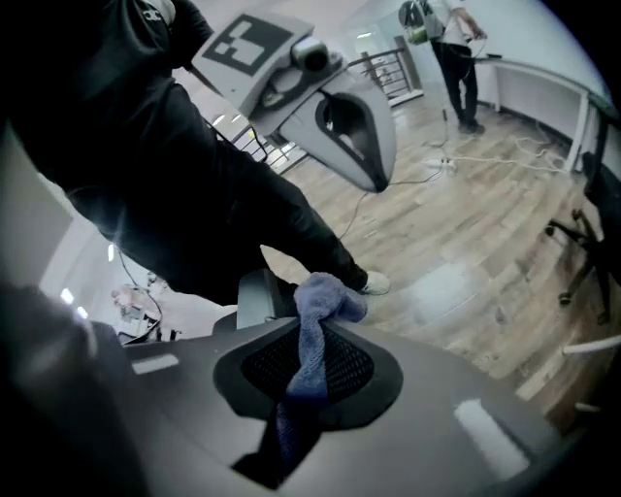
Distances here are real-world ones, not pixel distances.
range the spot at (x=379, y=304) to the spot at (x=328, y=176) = 1.51m.
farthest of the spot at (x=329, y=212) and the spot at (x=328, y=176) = The spot at (x=328, y=176).
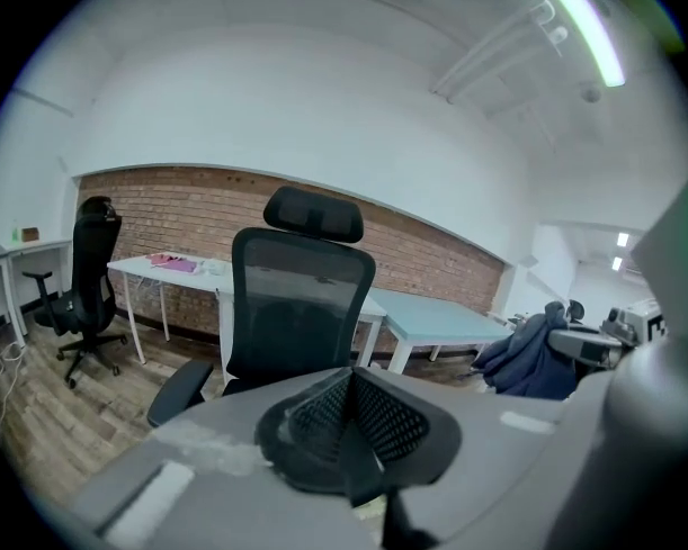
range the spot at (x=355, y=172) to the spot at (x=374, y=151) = 0.23m.
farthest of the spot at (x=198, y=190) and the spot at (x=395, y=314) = The spot at (x=198, y=190).
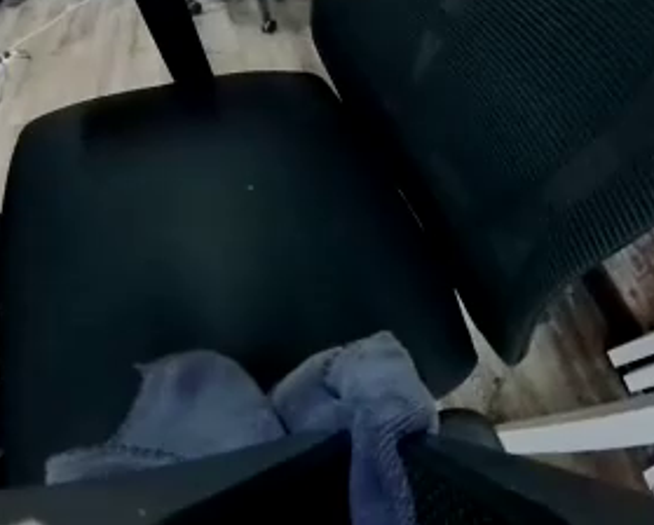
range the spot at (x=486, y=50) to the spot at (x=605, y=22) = 0.09m.
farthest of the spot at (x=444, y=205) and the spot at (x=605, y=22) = The spot at (x=444, y=205).
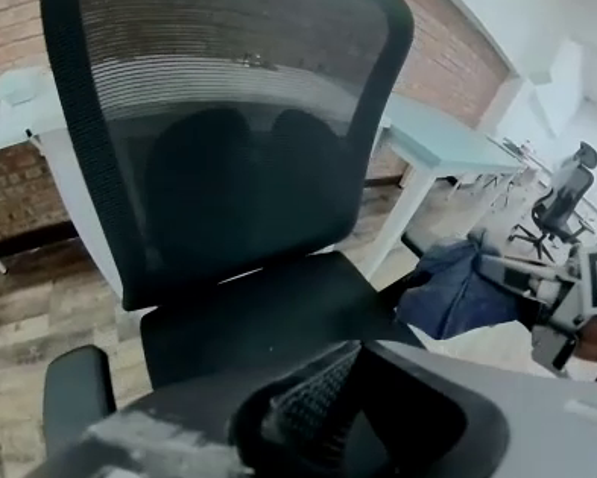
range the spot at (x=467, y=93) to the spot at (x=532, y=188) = 3.03m.
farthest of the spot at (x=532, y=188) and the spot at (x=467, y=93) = The spot at (x=532, y=188).
